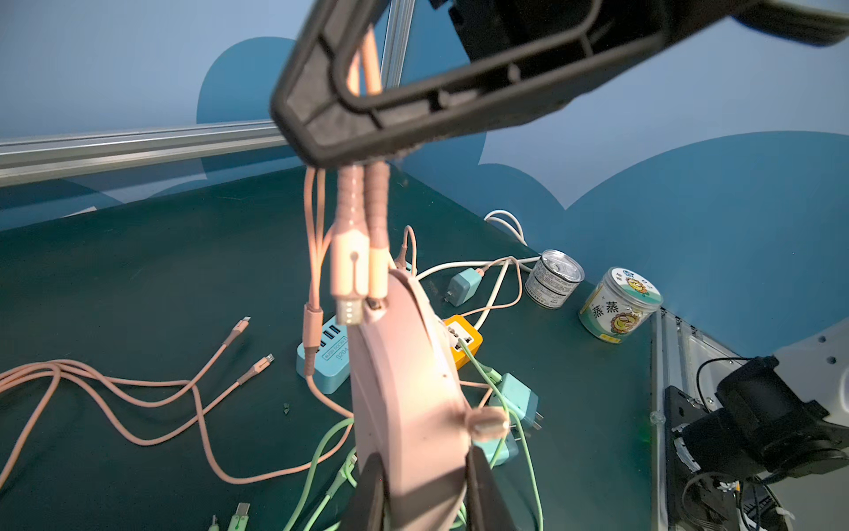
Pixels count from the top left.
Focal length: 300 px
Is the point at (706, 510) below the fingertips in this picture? yes
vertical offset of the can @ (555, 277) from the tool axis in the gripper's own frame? down: 10.6 cm
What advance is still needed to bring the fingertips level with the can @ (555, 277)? about 35.1 cm
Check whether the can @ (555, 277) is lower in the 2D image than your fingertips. no
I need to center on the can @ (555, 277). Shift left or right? right
